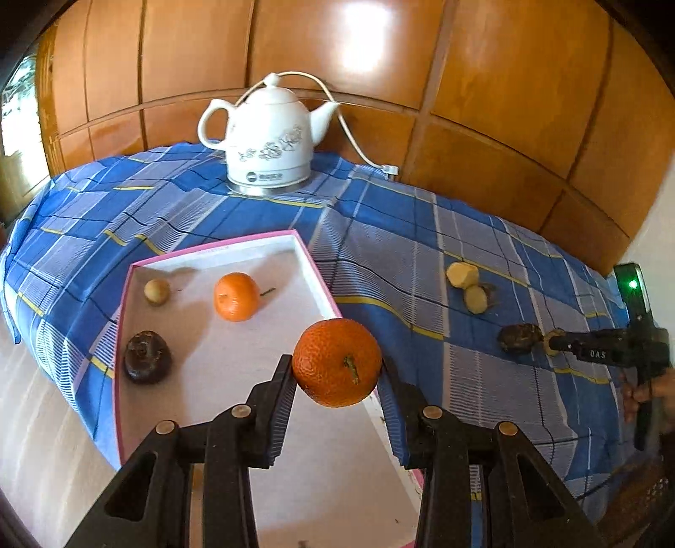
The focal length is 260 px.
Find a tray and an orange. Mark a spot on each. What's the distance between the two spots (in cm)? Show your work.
Tray: pixel (333, 487), depth ≈ 14.0 cm
Orange: pixel (336, 354), depth ≈ 10.0 cm
Gap in the image plane ≈ 10.8 cm
Depth gap = 14.0 − 10.0 = 4.0 cm
Total distance = √(gap in the image plane² + depth gap²) = √(10.8² + 4.0²) = 11.5 cm
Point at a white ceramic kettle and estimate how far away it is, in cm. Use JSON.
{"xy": [273, 135], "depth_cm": 31.7}
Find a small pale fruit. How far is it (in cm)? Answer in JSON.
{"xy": [158, 290], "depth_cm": 20.4}
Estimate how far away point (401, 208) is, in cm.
41.0
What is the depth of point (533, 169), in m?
0.402
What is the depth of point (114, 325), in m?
0.192
